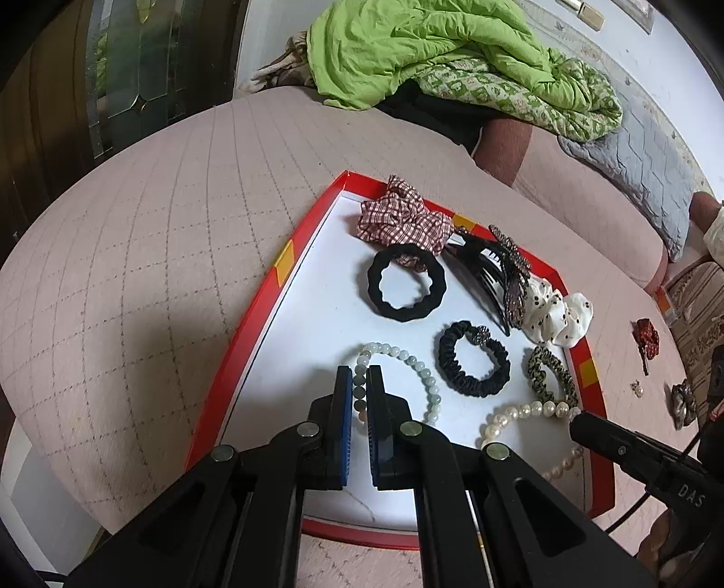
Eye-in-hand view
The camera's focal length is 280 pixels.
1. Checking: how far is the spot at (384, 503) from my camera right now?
About 10.7 cm.
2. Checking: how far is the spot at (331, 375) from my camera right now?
About 14.1 cm.
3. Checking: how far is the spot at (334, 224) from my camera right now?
About 22.2 cm.
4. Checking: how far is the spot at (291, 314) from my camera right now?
About 15.8 cm.
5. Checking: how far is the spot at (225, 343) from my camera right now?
About 14.0 cm.
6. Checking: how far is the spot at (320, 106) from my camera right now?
About 45.3 cm.
